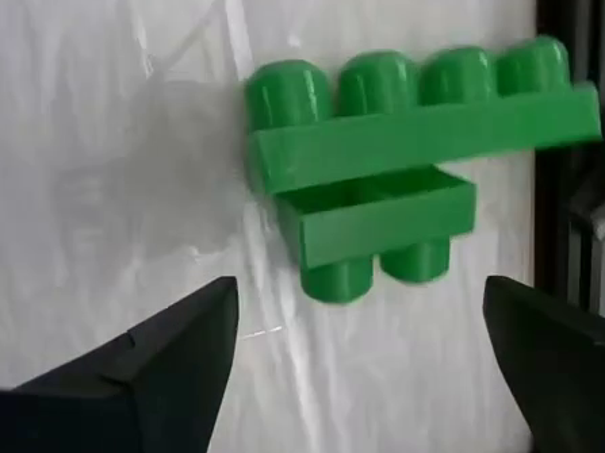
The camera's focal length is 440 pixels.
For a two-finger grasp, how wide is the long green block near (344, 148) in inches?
about 0.7 inches

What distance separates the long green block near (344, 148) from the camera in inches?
about 5.4 inches

